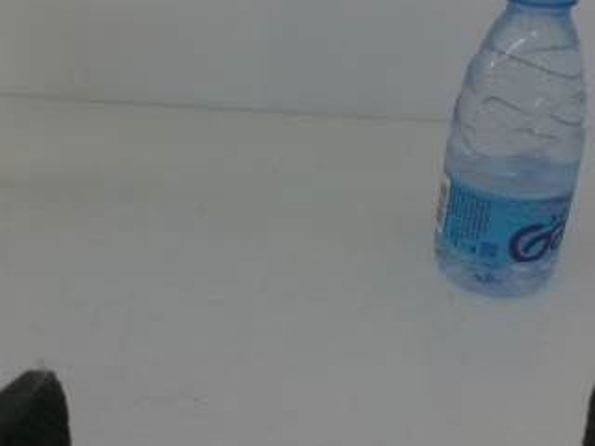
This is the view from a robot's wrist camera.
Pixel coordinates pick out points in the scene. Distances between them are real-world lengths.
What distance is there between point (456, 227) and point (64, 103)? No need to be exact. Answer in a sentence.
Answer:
The 3D distance between point (456, 227) and point (64, 103) comes to 35 cm.
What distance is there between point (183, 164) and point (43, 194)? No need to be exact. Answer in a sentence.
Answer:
The 3D distance between point (183, 164) and point (43, 194) comes to 9 cm.
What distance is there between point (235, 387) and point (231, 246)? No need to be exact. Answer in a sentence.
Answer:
The 3D distance between point (235, 387) and point (231, 246) comes to 11 cm.
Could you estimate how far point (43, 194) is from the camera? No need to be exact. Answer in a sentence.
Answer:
The distance from the camera to point (43, 194) comes out to 51 cm.
